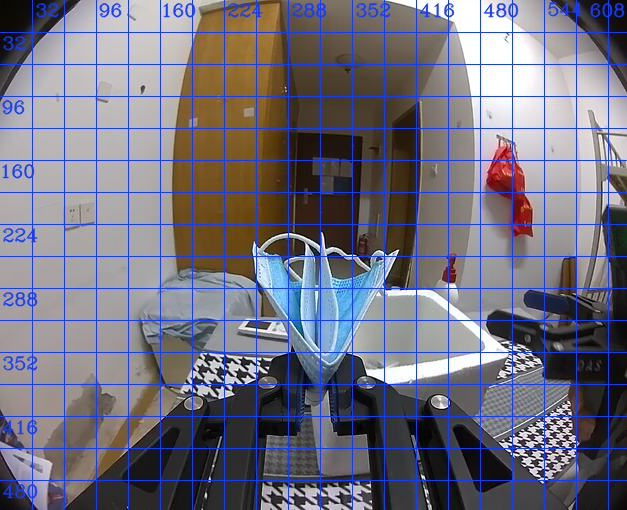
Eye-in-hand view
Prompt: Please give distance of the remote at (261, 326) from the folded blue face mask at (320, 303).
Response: 42.2 cm

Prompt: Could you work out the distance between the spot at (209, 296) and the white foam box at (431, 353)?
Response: 114.6 cm

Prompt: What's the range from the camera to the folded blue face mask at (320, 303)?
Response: 10.5 cm

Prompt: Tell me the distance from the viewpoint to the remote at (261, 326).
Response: 49.8 cm

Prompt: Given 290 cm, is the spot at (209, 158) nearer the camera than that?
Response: Yes

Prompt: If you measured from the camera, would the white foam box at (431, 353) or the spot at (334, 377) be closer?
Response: The spot at (334, 377)

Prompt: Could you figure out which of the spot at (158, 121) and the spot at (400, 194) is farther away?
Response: The spot at (400, 194)

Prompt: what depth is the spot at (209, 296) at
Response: 118.4 cm

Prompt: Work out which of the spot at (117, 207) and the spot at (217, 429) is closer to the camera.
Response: The spot at (217, 429)

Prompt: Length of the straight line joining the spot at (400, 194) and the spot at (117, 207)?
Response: 275.5 cm

